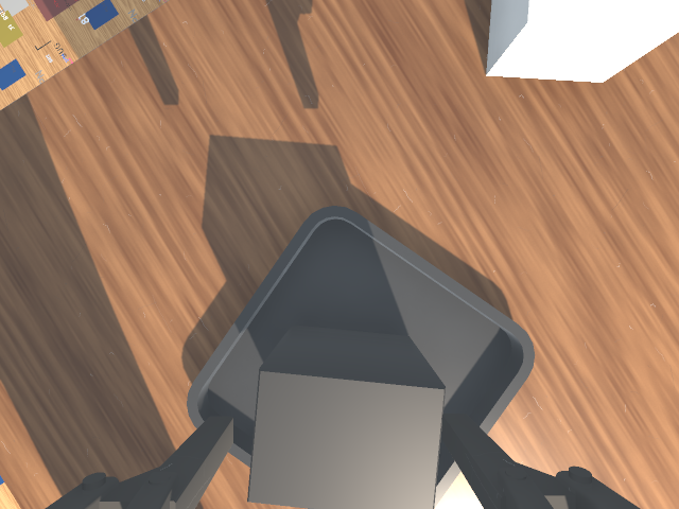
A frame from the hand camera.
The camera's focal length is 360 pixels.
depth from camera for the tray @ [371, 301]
23.7 cm
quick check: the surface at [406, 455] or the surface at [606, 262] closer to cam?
the surface at [406, 455]
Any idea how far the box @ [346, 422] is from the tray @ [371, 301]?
9.9 cm
